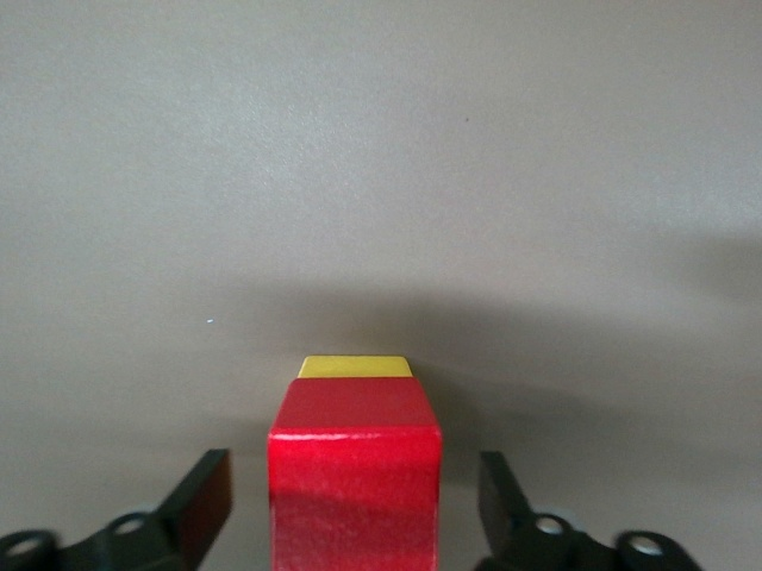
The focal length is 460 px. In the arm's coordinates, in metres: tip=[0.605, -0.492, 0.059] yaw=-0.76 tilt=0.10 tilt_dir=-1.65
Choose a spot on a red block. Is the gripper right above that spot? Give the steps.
Red block: pixel (355, 481)
Spot straight below the gripper: (355, 464)
Offset right in the picture ~ 0.000 m
Offset up in the picture ~ 0.010 m (measured in the arm's xy plane; from this camera angle, the point appears below the landing spot)
Picture right, in the arm's axes = (cos(yaw), sin(yaw)) = (cos(-0.76), sin(-0.76)) = (0.725, -0.689)
Picture up, in the arm's axes = (-sin(yaw), cos(yaw)) = (0.689, 0.725)
Move = offset right * picture right + offset up * picture up = 0.000 * (0.725, -0.689) + 0.010 * (0.689, 0.725) = (0.007, 0.007) m
Target = tip + move = (0.605, -0.492) + (0.007, 0.007) = (0.612, -0.485) m
Length of the move = sqrt(0.007**2 + 0.007**2) = 0.010 m
Lined up (within 0.02 m)? 0.010 < 0.02, so yes
